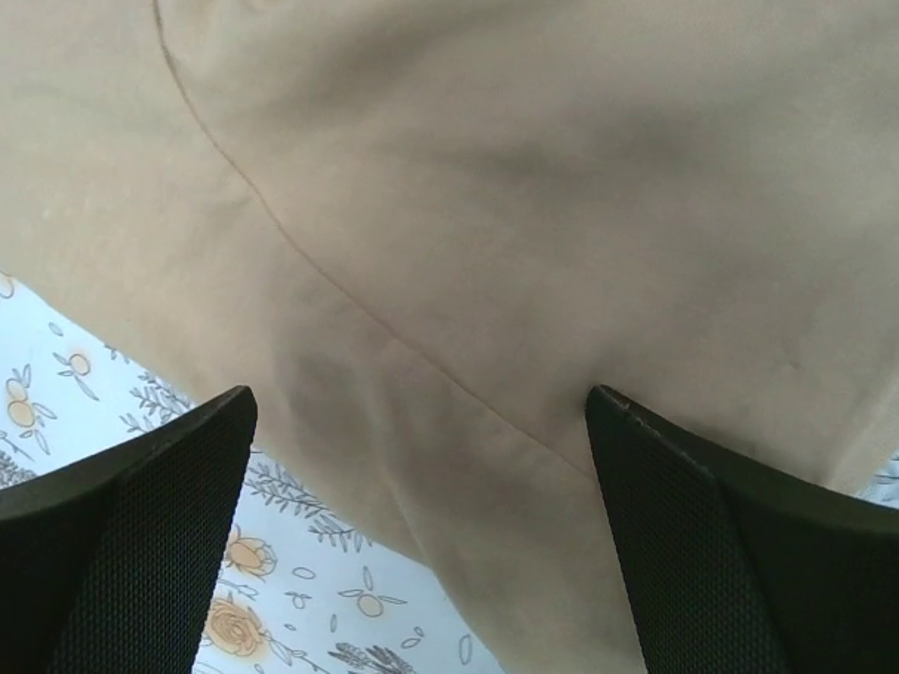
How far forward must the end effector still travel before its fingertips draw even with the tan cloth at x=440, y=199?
3.9 centimetres
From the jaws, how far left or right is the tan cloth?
0.5 centimetres right
